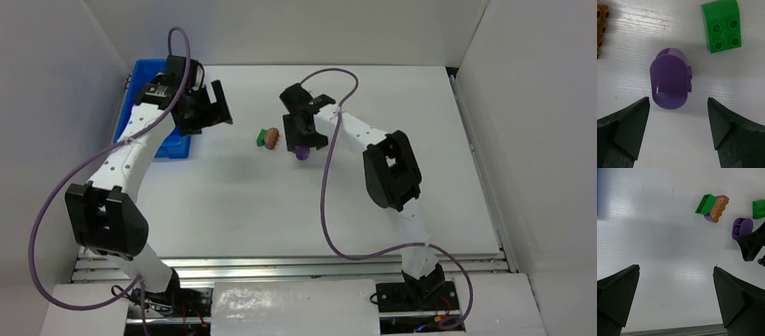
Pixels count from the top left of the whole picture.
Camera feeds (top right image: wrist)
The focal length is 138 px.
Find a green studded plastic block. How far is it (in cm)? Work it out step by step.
Pixel: (721, 25)
Opposite edges: (704, 28), (740, 22)
Span in pixels = √((740 − 704)² + (28 − 22)²) = 36 px
Actual span ≈ 3.4 cm
Distance from the camera = focal length × actual span / span in pixels = 138 × 3.4 / 36 = 13.0 cm
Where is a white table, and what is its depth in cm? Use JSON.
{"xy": [764, 88], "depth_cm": 18.1}
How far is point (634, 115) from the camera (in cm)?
10.5
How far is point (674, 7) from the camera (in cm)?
14.0
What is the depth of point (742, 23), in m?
0.147
